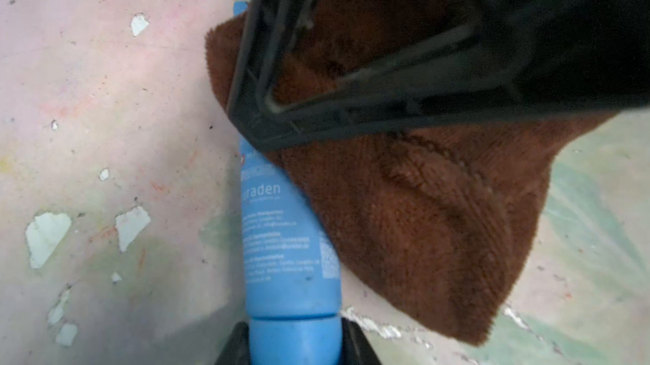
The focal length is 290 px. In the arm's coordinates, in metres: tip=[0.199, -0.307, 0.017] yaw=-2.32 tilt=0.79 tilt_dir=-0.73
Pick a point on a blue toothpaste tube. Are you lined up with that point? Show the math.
Blue toothpaste tube: at (285, 242)
Going straight down, the gripper lands at: (296, 323)
Error right in the picture ≈ -0.003 m
Error up in the picture ≈ 0.023 m
Picture right, in the arm's axes = (cos(yaw), sin(yaw)) = (cos(-2.32), sin(-2.32)) = (-0.681, -0.732)
Picture up, in the arm's axes = (-sin(yaw), cos(yaw)) = (0.732, -0.681)
Move = error right × picture right + error up × picture up = -0.003 × (-0.681, -0.732) + 0.023 × (0.732, -0.681) = (0.019, -0.013) m
Goal = tip + move = (0.199, -0.307) + (0.019, -0.013) = (0.218, -0.320) m
Length of the move = √(0.019² + (-0.013)²) = 0.023 m
Lined up (within 0.02 m)? 0.023 ≥ 0.02, so no
